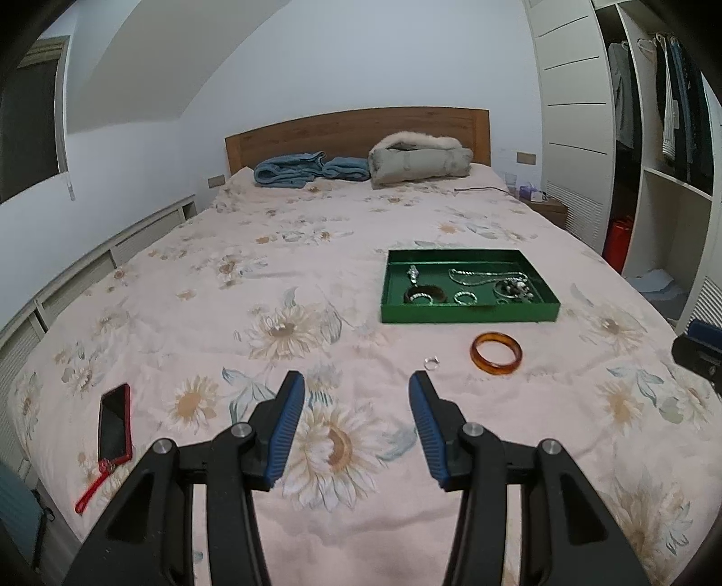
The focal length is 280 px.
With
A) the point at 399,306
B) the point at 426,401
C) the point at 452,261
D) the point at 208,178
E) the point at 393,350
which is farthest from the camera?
the point at 208,178

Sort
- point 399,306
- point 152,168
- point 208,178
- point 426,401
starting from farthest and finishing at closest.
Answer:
point 208,178, point 152,168, point 399,306, point 426,401

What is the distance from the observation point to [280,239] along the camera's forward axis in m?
0.816

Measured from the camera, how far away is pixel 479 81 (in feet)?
4.229

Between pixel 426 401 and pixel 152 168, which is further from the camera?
pixel 152 168

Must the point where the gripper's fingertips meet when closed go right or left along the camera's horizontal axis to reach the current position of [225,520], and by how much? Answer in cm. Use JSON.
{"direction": "left", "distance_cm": 2.9}

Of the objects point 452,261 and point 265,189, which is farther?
point 265,189

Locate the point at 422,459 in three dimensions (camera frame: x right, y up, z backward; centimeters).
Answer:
(6.4, -15.4, -23.8)

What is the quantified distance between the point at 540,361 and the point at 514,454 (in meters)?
0.325

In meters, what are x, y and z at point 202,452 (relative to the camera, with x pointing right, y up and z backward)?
(-0.047, -0.045, -0.066)

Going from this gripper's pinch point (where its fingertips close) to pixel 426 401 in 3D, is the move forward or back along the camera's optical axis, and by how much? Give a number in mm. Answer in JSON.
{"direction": "back", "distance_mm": 37}

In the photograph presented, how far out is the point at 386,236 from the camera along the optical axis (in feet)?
2.443

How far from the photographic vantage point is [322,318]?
448 mm

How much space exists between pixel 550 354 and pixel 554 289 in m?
0.199

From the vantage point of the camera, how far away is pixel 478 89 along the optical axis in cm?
132.3

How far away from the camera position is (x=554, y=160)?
140.2 centimetres

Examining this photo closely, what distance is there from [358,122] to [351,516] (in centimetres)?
193.6

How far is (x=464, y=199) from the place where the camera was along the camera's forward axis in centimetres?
106.9

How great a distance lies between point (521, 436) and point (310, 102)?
2.046m

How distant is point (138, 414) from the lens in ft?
0.949

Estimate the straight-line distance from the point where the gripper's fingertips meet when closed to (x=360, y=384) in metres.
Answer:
0.210

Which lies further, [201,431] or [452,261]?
[452,261]

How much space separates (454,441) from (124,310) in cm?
82.7

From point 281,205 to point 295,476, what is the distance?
4.198 ft

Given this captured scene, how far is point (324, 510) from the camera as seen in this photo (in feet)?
0.658

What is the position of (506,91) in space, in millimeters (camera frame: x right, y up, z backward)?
(1035, 1483, -1291)

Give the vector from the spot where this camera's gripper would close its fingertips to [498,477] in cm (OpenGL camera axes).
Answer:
(3.6, -1.0, 7.6)
